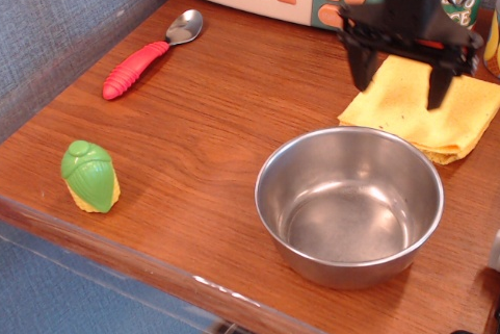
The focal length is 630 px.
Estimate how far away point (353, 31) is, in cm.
45.4
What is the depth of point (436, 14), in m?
0.438
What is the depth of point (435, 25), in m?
0.431
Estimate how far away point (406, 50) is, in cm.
44.9
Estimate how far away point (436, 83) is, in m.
0.448
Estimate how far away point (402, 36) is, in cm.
42.9
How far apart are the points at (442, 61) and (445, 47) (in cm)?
1.7
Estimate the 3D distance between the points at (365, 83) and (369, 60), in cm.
1.9
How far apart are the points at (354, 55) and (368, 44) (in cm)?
1.3
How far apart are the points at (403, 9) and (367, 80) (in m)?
0.086
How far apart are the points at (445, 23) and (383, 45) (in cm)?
4.7
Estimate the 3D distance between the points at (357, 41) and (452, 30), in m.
0.067
